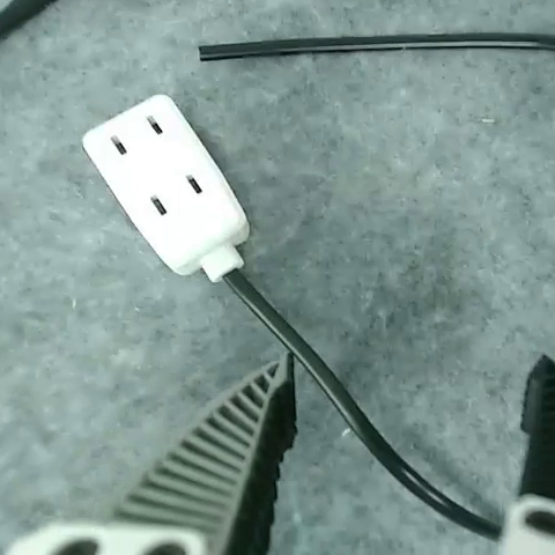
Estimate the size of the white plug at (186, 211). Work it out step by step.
Physical span ≈ 5.6 cm
Edges: (121, 113), (227, 272)
Apparent span = √((227 − 121)² + (272 − 113)²) = 191 px
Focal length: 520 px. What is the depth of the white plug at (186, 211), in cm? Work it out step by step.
Distance from the camera = focal length × physical span / apparent span = 520 × 5.6 / 191 = 15.2 cm
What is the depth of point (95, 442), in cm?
15.7
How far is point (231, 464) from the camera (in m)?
0.089
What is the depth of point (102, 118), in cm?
17.5
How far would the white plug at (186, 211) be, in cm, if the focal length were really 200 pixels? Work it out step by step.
Distance from the camera = focal length × physical span / apparent span = 200 × 5.6 / 191 = 5.9 cm
